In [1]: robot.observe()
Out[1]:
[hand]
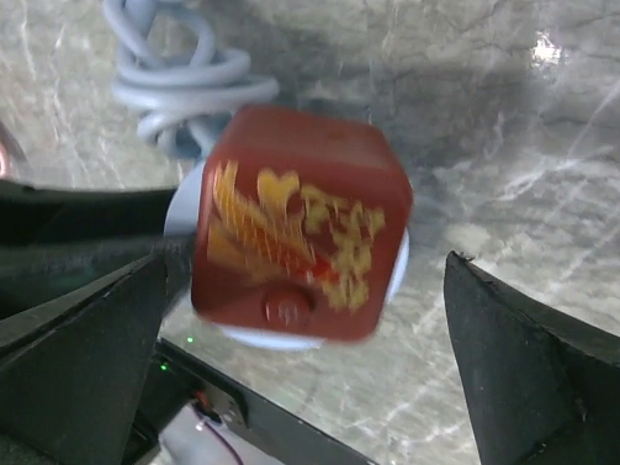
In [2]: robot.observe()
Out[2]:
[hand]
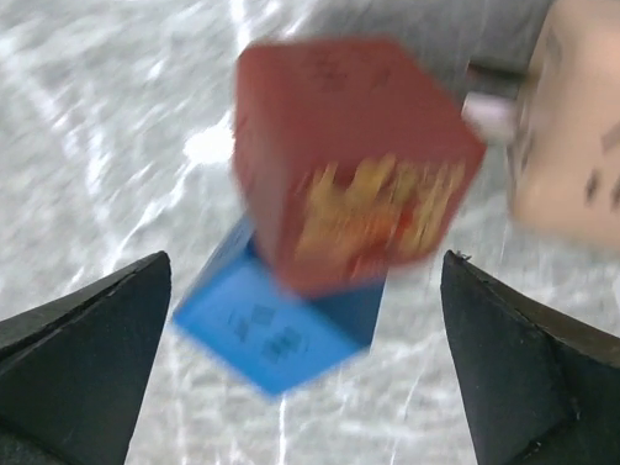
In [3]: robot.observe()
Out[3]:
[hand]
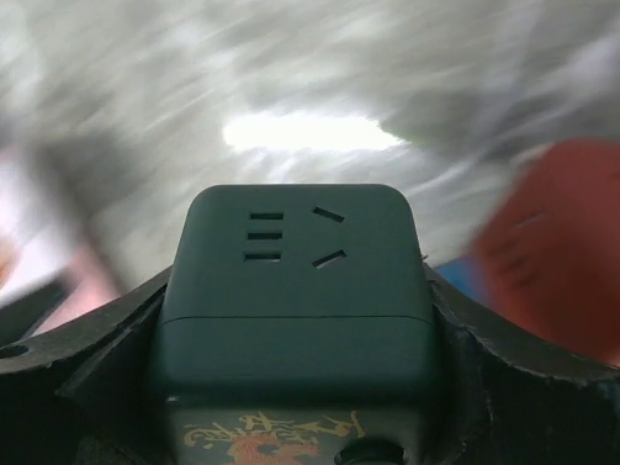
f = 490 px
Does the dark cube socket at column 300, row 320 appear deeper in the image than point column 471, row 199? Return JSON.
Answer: {"answer": false}
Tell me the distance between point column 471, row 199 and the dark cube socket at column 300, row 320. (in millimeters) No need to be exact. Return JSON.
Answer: {"answer_mm": 124}
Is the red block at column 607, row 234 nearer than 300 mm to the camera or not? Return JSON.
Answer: {"answer": true}
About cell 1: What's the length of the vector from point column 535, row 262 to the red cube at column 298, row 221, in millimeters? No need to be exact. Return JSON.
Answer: {"answer_mm": 118}
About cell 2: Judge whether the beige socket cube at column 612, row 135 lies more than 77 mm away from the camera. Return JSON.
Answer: {"answer": true}
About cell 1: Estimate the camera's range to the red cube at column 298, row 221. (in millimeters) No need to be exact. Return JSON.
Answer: {"answer_mm": 127}
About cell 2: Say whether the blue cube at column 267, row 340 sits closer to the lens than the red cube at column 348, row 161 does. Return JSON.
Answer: {"answer": false}
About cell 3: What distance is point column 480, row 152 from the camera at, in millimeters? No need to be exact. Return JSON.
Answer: {"answer_mm": 183}
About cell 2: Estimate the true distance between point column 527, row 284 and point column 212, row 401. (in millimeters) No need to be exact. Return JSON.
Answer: {"answer_mm": 226}
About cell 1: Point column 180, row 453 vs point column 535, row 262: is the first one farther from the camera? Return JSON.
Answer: {"answer": true}
